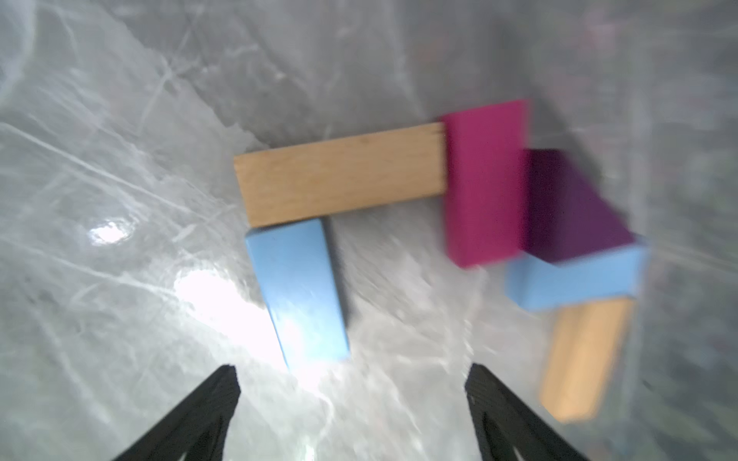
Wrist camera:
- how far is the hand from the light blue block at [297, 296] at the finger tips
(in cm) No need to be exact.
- 4 cm
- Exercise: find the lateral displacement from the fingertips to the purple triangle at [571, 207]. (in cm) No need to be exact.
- 8 cm to the right
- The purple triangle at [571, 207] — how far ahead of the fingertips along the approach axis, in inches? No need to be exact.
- 1 in
